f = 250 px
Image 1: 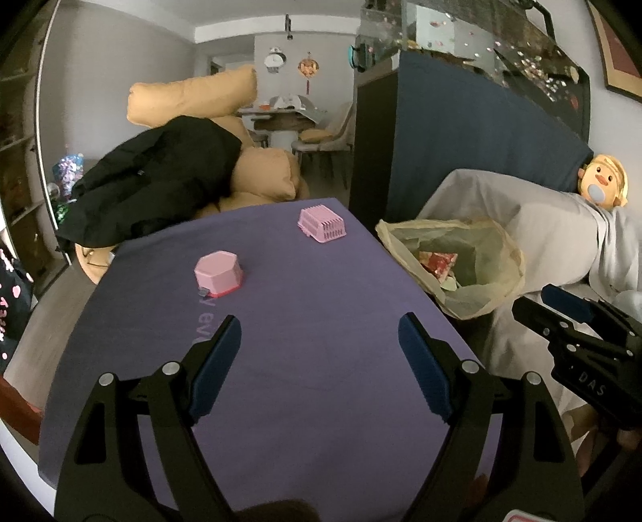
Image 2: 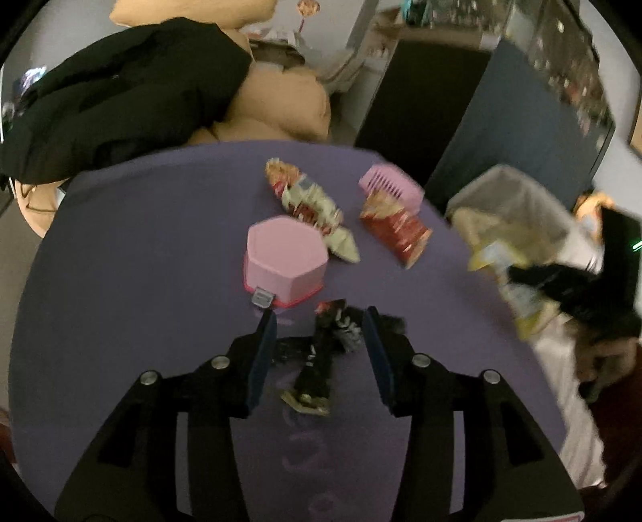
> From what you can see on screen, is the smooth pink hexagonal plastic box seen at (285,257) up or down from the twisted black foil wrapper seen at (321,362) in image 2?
up
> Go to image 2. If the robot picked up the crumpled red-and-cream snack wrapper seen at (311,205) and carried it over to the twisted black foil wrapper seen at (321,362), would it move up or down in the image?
down
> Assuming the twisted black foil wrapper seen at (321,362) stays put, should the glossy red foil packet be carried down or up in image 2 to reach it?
down
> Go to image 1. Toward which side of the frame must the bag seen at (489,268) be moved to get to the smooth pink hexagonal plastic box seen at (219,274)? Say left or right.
left
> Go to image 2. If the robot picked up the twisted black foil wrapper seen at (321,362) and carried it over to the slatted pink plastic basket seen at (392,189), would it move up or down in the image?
up
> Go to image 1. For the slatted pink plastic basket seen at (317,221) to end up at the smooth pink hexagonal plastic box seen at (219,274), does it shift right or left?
left
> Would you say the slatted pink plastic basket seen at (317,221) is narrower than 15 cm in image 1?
yes
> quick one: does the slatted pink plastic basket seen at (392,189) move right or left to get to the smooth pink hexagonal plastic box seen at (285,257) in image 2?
left
